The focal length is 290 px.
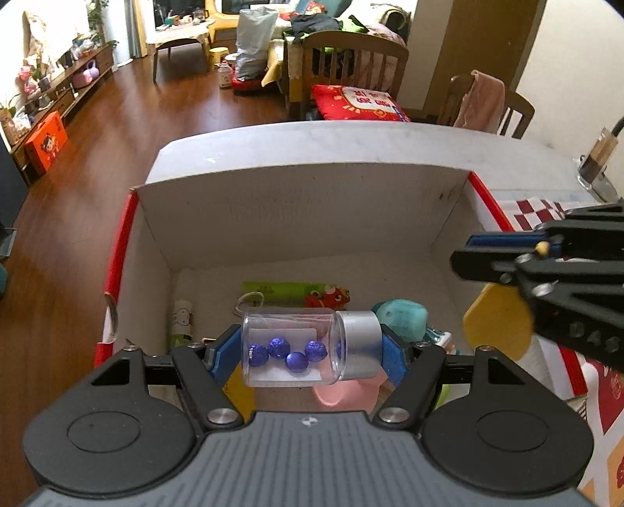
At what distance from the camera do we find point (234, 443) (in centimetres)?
4.8

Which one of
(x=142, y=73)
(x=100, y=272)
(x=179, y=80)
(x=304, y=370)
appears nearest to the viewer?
(x=304, y=370)

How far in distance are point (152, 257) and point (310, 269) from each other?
142 mm

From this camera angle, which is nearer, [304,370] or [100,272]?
[304,370]

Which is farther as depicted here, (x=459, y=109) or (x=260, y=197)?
(x=459, y=109)

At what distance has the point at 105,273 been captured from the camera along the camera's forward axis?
106.1 centimetres

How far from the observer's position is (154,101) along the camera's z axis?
2008mm

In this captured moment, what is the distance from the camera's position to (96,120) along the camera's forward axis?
184.5 cm

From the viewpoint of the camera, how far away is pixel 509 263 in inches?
4.52

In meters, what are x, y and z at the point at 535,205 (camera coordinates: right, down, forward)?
(0.376, -0.091, 0.372)

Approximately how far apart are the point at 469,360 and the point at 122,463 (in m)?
0.107

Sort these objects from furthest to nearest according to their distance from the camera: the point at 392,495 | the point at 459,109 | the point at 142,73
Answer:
1. the point at 142,73
2. the point at 459,109
3. the point at 392,495

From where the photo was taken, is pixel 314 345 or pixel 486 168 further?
pixel 486 168

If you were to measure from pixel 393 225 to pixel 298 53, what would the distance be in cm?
162.7

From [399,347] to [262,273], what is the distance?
0.573ft

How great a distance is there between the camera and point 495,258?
0.397 ft

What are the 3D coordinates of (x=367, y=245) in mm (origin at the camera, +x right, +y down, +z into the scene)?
(57, -15, 281)

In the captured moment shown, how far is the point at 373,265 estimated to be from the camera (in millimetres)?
282

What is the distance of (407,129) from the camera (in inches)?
18.14

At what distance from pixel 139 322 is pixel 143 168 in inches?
66.35

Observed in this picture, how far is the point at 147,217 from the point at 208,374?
0.536 ft

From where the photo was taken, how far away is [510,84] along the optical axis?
1843 mm

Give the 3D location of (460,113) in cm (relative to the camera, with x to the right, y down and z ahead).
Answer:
(54.3, -52.7, 85.3)
